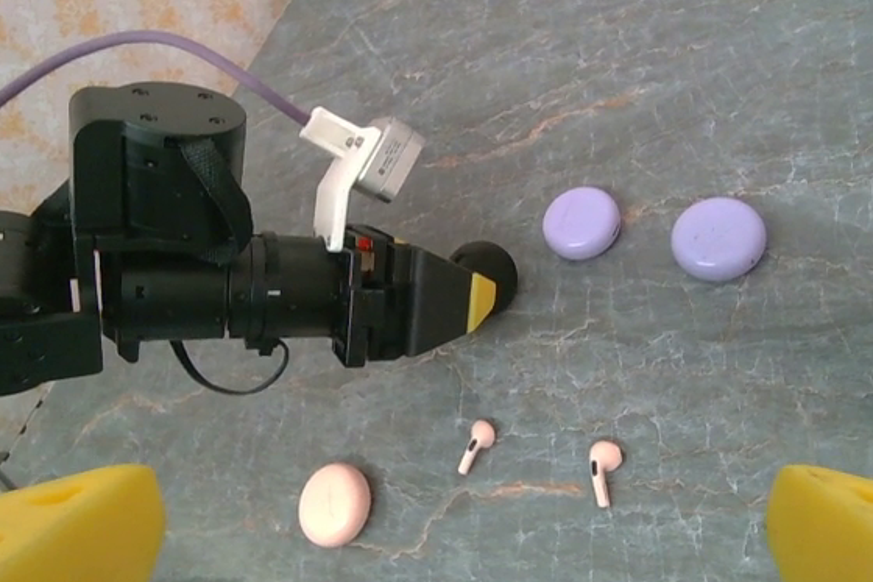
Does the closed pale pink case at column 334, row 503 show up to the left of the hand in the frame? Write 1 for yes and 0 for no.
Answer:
1
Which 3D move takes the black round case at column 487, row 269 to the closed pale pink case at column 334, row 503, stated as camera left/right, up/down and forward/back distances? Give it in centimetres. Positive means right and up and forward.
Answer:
[-9.4, -14.3, -1.3]
